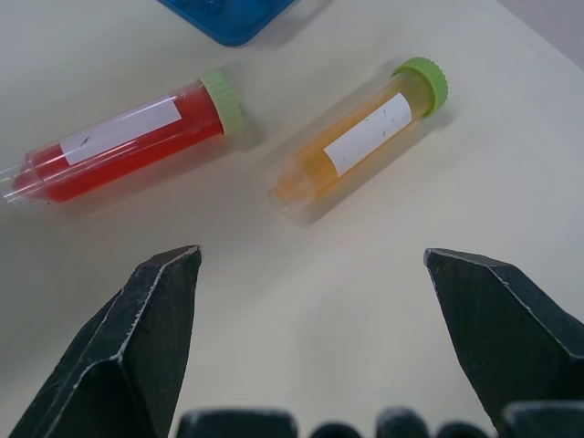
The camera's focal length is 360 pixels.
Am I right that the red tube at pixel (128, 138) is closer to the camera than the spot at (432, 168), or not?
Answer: yes
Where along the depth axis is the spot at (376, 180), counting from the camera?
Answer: 21.8 cm
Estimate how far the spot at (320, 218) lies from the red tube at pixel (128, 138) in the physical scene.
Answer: 11.0 cm
